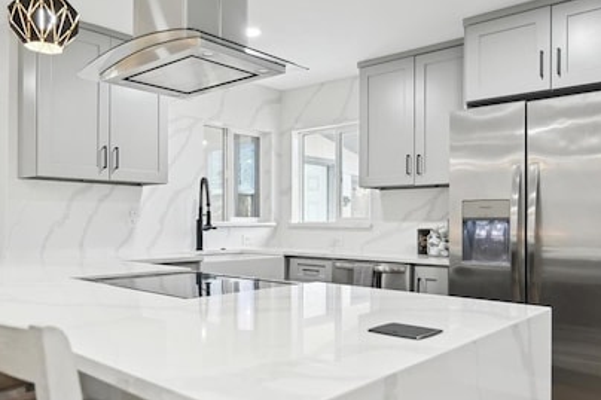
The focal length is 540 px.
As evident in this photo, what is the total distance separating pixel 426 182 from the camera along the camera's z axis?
4.18 meters

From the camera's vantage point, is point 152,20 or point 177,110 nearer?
point 152,20

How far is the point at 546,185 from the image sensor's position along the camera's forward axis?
305 cm

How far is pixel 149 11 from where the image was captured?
221 cm

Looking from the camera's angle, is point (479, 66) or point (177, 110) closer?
point (479, 66)

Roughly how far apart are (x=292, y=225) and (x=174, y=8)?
11.4 feet

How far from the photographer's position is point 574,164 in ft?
9.76

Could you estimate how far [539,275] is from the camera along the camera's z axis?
9.96 ft

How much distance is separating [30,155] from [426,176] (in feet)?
9.16

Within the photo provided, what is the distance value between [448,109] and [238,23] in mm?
2249

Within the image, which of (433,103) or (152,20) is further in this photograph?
(433,103)

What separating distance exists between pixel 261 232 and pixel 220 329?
4.16 meters

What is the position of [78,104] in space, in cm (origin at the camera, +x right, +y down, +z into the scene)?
(-150, -64, 354)

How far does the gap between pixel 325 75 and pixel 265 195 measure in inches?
52.4

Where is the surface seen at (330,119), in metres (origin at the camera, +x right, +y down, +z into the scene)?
(0.28, -0.76, 5.20)

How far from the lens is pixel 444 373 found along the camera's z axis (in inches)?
42.0

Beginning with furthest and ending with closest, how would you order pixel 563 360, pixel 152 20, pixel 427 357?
pixel 563 360, pixel 152 20, pixel 427 357

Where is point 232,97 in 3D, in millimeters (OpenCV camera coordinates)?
(-650, -971, 5131)

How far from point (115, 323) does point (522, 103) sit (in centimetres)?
267

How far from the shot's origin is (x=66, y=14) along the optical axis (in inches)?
78.3

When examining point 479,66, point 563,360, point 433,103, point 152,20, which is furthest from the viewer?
point 433,103

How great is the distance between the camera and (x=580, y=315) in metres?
2.93

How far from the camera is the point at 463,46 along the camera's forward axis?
3969 millimetres
